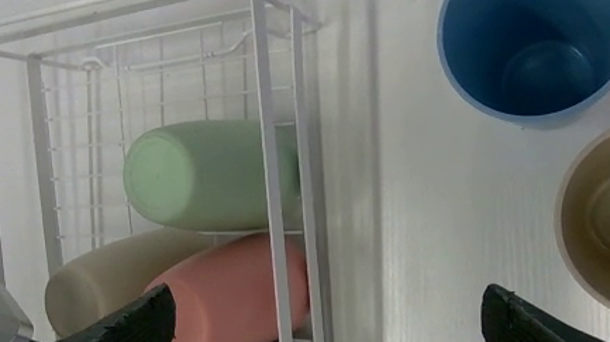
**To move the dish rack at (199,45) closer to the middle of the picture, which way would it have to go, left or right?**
right

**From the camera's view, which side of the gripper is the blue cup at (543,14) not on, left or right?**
left

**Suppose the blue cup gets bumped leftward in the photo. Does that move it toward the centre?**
yes

